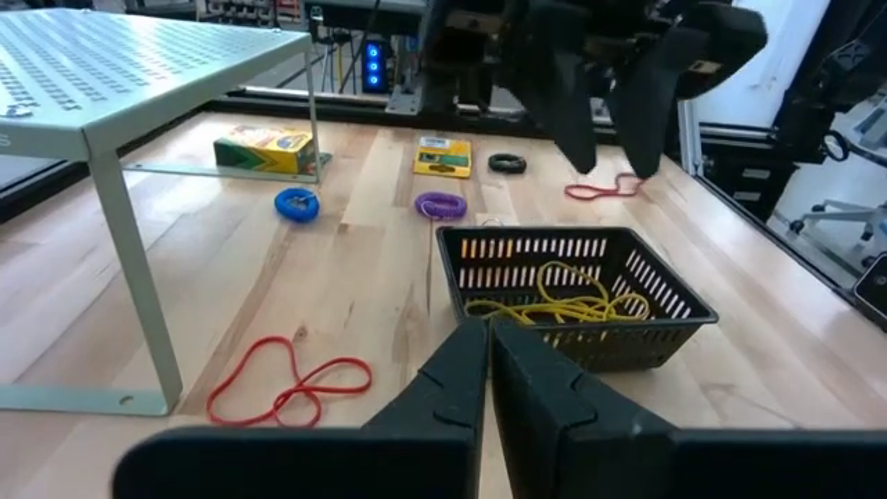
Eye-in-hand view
fingertip proximity the purple coil seen at (438, 205) or the basket seen at (494, 255) - the basket
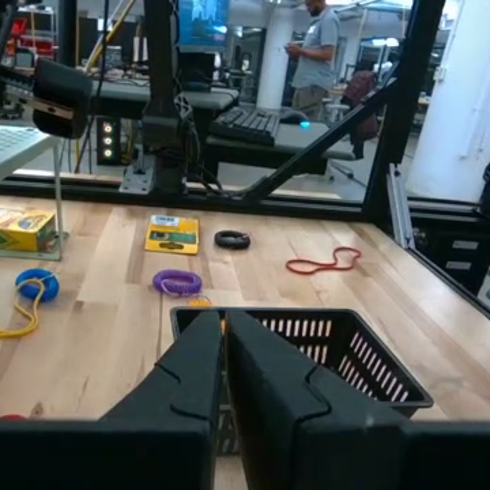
fingertip proximity the basket seen at (332, 335) or the purple coil seen at (177, 283) - the basket
